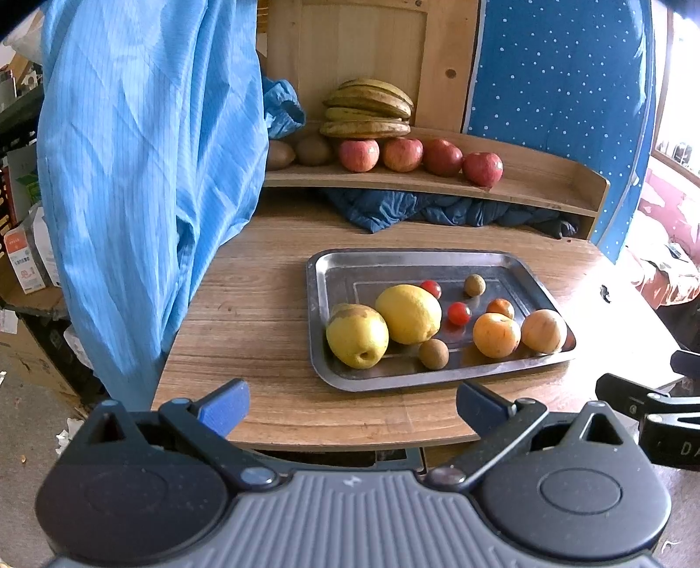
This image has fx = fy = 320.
If the camera stays put, does the light blue cloth at <152, 147> need to go right or left to end up horizontally centred?
Right.
Hey, can you tell me if the yellow pear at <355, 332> is narrower than 0.021m?
No.
The light blue cloth at <152, 147> is the target. Which way does the yellow pear have to move in the image to reach it, right or left?
Left.
The light blue cloth at <152, 147> is fixed in place; which horizontal direction should the tray at <339, 275> be shifted to reach it?
Left.
Image-space vertical direction needed to move the light blue cloth at <152, 147> onto the tray at <339, 275>: up or down?
Down.
Seen from the wrist camera, is moving the light blue cloth at <152, 147> toward the lemon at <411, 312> a move to the right or to the left?
Right.
Suppose the tray at <339, 275> doesn't move. Would the yellow pear have to travel farther from the camera or closer to the camera to reach it?
Farther.
With respect to the picture, does the light blue cloth at <152, 147> head down or up to reach the yellow pear?
Down.
